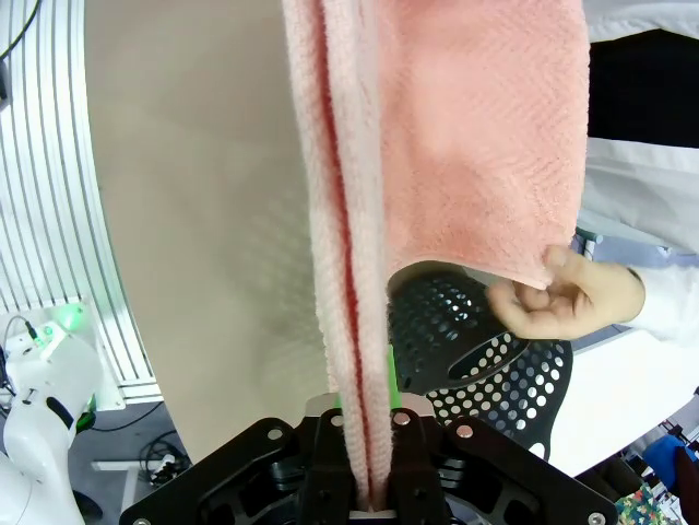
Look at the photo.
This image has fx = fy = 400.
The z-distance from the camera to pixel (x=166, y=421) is 1635 mm.
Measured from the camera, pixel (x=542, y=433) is 466 mm away.
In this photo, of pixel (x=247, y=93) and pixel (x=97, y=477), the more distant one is pixel (x=97, y=477).
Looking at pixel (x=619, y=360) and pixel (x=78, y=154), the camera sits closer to pixel (x=78, y=154).
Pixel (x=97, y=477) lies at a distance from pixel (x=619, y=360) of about 2437 mm.
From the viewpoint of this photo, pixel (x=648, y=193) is 368 mm away.
